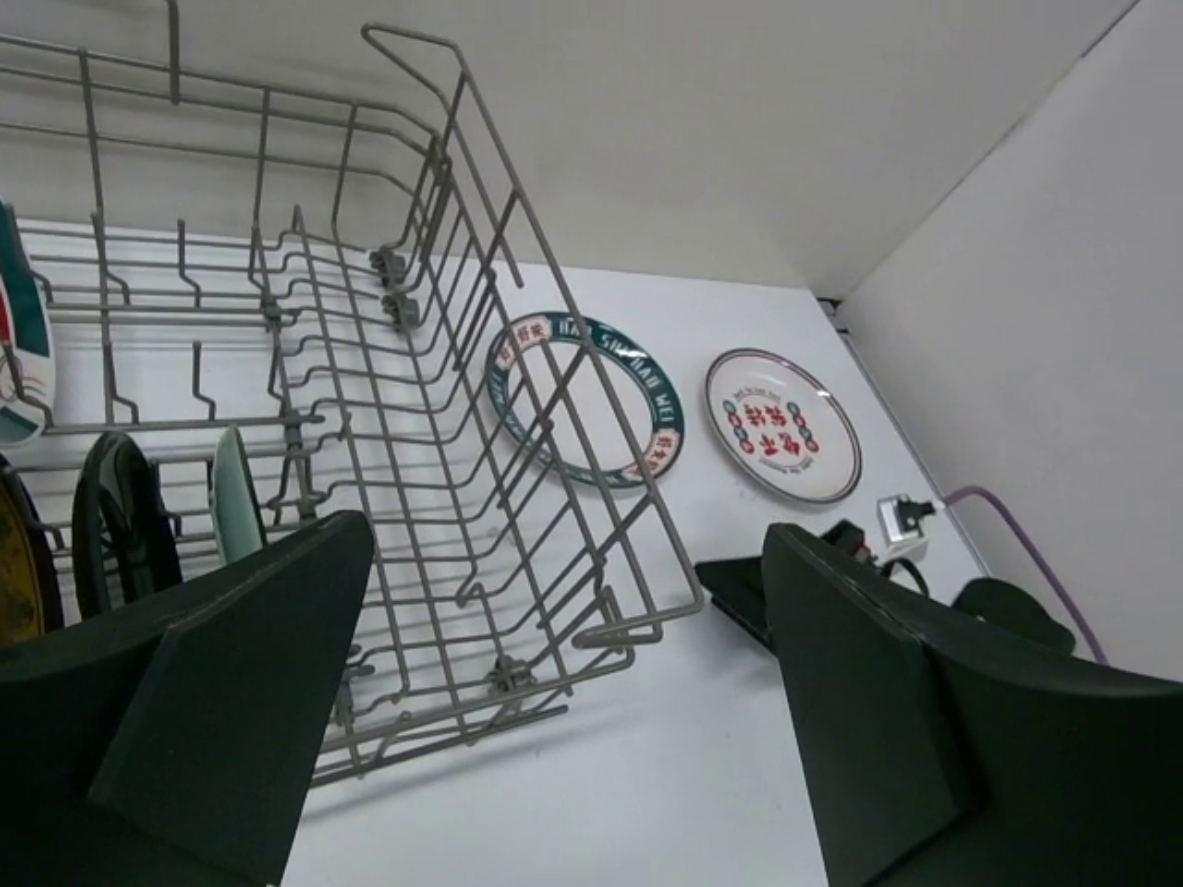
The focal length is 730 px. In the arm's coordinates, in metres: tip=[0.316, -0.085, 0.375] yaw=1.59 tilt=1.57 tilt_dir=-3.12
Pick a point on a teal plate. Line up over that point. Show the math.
Teal plate: pixel (235, 509)
Spot straight below the gripper: (313, 847)
Error right in the picture ≈ -0.082 m
Error up in the picture ≈ 0.102 m
Picture right, in the arm's axes = (cos(yaw), sin(yaw)) = (cos(1.59), sin(1.59)) = (-0.019, 1.000)
Picture up, in the arm's axes = (-sin(yaw), cos(yaw)) = (-1.000, -0.019)
Move = error right · picture right + error up · picture up = -0.082 · (-0.019, 1.000) + 0.102 · (-1.000, -0.019) = (-0.100, -0.084) m
New position = tip + move = (0.316, -0.085) + (-0.100, -0.084) = (0.216, -0.169) m
Length of the move = √((-0.100)² + (-0.084)²) = 0.131 m
Already lined up (within 0.02 m)? 0.131 ≥ 0.02, so no
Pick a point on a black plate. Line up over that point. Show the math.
Black plate: pixel (121, 536)
Spot straight below the gripper: (313, 847)
Error right in the picture ≈ -0.126 m
Error up in the picture ≈ 0.091 m
Picture right, in the arm's axes = (cos(yaw), sin(yaw)) = (cos(1.59), sin(1.59)) = (-0.019, 1.000)
Picture up, in the arm's axes = (-sin(yaw), cos(yaw)) = (-1.000, -0.019)
Move = error right · picture right + error up · picture up = -0.126 · (-0.019, 1.000) + 0.091 · (-1.000, -0.019) = (-0.089, -0.128) m
New position = tip + move = (0.316, -0.085) + (-0.089, -0.128) = (0.227, -0.213) m
Length of the move = √((-0.089)² + (-0.128)²) = 0.156 m
Already lined up (within 0.02 m)? 0.156 ≥ 0.02, so no
